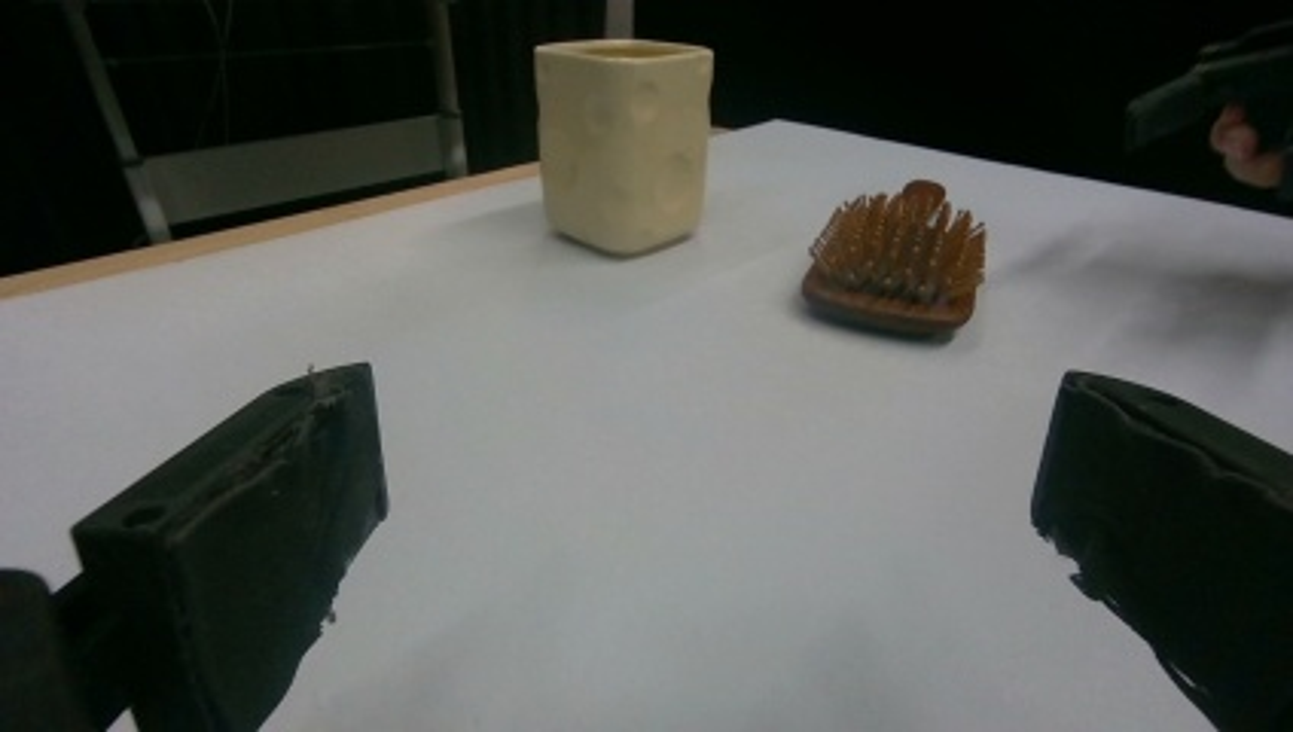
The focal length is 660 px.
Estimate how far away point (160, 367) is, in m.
0.28
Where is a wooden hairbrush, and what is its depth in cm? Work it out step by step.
Pixel: (895, 272)
Opposite edges: (817, 238), (979, 270)
Size in the image = √((979 - 817)² + (270 - 238)²) = 165 px
True size ≈ 8.3 cm
Distance = focal length · true size / size in the image = 660 · 8.3 / 165 = 33.2 cm
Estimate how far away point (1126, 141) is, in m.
0.36
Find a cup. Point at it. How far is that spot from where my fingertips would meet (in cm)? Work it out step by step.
Where the fingertips would meet: at (702, 410), depth ≈ 11.4 cm
Cup: at (620, 86), depth ≈ 34.1 cm
Ahead = object depth - fingertip depth = 34.1 - 11.4 = 22.7 cm
Right of the fingertips ≈ -2.3 cm
Down from the fingertips ≈ -15.2 cm
Total distance = √(ahead² + right² + down²) = √(22.7² + (-2.3)² + (-15.2)²) = 27.4 cm
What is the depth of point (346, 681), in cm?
16.2
